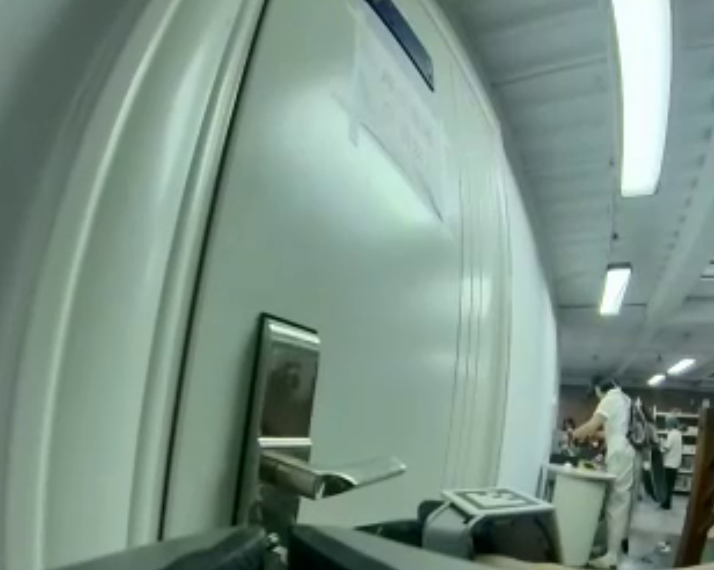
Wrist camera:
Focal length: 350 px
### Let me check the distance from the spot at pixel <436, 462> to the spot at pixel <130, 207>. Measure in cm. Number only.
60.4

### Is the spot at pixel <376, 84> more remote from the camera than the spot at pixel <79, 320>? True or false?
True.

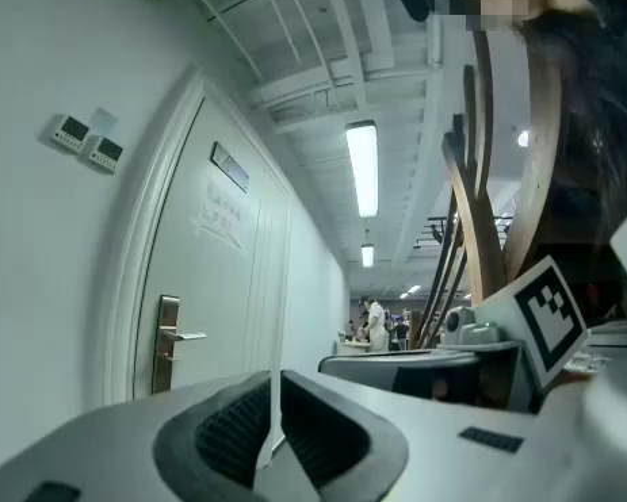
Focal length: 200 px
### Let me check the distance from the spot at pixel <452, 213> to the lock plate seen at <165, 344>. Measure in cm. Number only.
194.2

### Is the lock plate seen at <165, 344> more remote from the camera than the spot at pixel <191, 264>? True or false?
False.

